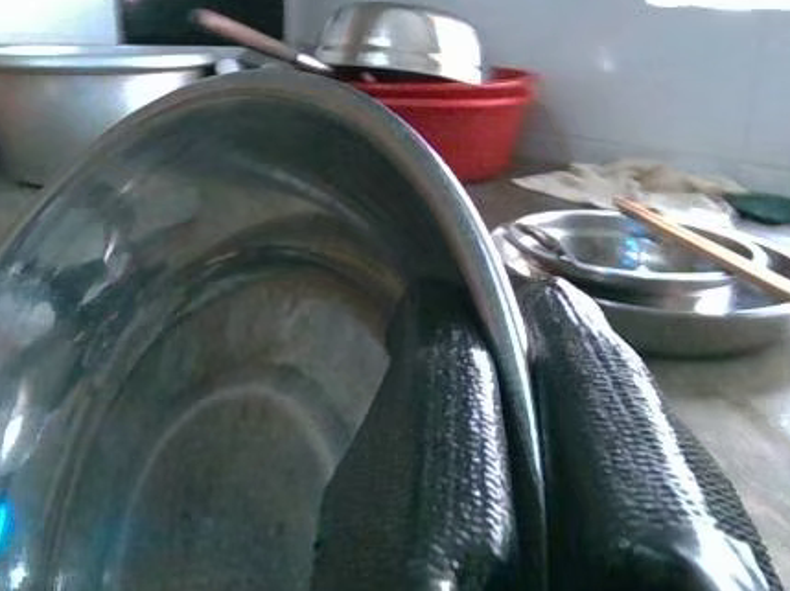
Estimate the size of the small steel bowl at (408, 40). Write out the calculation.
Physical size ≈ 17.2 cm
Endpoints: (323, 30), (479, 49)
Apparent size = √((479 − 323)² + (49 − 30)²) = 157 px
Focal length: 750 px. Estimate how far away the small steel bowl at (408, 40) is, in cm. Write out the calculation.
Distance from the camera = focal length × physical size ÷ apparent size = 750 × 17.2 ÷ 157 = 82.2 cm
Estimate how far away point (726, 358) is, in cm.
40.5
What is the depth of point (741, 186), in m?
0.81
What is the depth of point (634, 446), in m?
0.06
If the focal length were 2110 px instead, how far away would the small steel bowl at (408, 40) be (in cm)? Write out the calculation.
Distance from the camera = focal length × physical size ÷ apparent size = 2110 × 17.2 ÷ 157 = 231.2 cm
